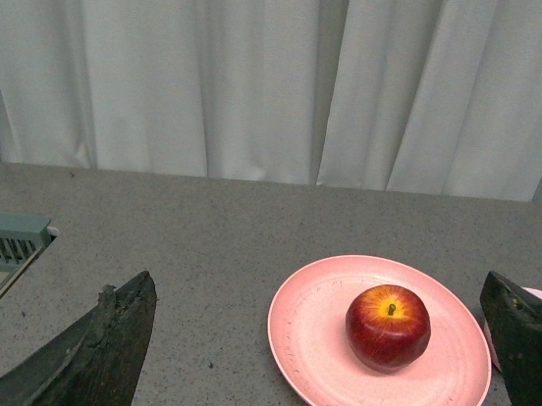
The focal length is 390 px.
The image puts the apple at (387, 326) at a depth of 35.4 cm.
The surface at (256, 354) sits 40.8 cm from the camera.
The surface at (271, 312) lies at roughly 42.0 cm from the camera.
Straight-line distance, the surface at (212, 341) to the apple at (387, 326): 18.6 cm.
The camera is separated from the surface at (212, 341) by 42.0 cm.
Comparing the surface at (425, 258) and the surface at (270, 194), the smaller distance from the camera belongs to the surface at (425, 258).
